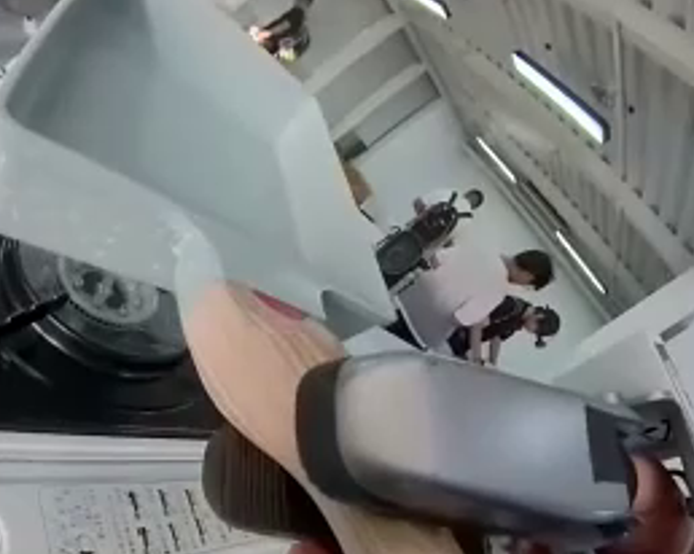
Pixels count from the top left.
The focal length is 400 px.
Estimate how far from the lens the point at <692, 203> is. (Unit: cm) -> 240.5 centimetres or so.
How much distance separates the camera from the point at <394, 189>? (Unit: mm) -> Roughly 5922 millimetres from the viewpoint.
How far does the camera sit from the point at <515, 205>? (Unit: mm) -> 5494 millimetres, roughly.
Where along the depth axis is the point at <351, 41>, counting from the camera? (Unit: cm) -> I'd say 553.0 centimetres.
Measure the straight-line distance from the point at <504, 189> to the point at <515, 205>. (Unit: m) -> My estimate is 0.289 metres.
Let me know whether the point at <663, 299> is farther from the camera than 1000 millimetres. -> yes
